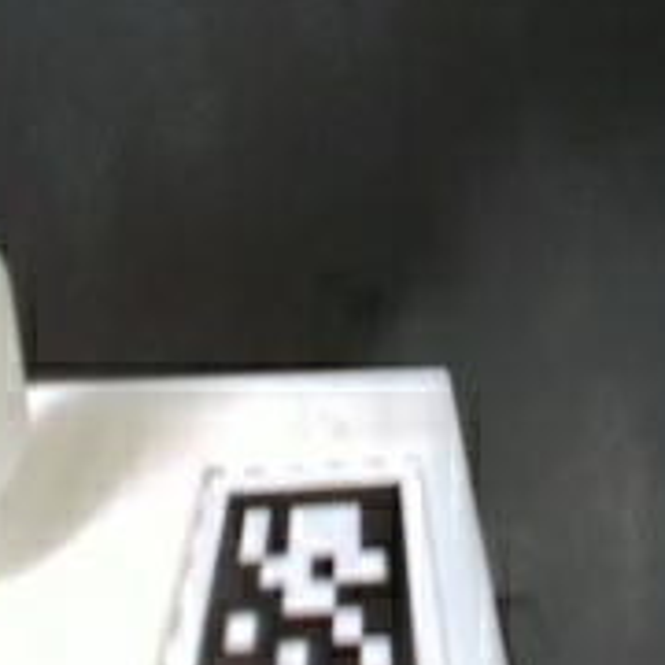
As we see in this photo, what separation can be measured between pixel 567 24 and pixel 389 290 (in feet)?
0.135

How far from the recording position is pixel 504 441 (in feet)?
0.378

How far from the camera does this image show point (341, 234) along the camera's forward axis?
11.1 centimetres

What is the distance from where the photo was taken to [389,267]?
11.1 cm

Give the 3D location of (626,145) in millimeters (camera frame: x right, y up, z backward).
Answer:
(53, 19, -102)

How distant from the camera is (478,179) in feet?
0.348

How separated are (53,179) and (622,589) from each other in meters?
0.122

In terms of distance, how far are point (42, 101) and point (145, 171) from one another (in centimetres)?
2.0

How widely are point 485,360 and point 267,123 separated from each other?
49 mm

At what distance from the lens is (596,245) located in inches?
4.17

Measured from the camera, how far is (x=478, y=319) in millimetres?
111

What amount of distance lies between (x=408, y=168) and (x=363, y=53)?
0.56 inches

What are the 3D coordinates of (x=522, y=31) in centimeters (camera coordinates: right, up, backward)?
(3.3, 3.0, -10.1)

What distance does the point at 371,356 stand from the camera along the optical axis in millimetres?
115

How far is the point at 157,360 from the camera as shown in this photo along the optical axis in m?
0.120

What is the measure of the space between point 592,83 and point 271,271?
62 millimetres

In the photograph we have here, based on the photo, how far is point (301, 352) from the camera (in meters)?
0.117

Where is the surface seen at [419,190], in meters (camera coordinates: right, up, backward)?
(0.016, 0.015, -0.108)
